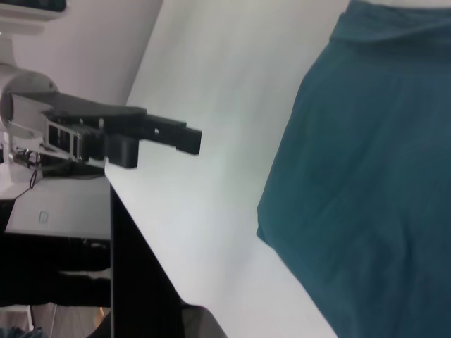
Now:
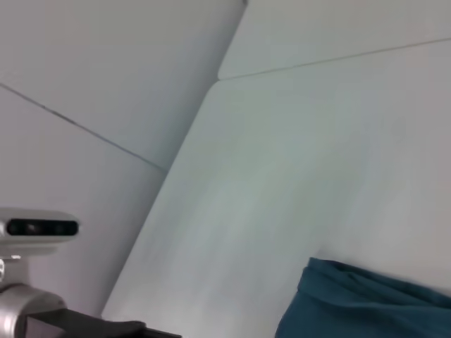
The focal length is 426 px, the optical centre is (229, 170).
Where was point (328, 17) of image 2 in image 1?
out of view
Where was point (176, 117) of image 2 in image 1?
out of view
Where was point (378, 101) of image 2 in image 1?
out of view
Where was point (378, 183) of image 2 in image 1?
out of view
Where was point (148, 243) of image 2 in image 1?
[160, 42]
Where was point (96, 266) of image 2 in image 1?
[111, 74]
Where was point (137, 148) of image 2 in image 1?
out of view
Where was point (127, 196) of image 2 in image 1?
out of view
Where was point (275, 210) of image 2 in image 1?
out of view
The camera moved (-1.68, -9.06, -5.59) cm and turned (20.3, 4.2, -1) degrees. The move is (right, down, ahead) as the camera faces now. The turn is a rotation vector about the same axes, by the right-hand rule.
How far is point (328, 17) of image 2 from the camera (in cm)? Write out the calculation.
Match in image 1: out of view, so can't triangulate
Estimated depth ≈ 67.3 cm
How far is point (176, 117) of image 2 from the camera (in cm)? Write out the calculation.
Match in image 1: out of view, so can't triangulate
Estimated depth ≈ 95.3 cm
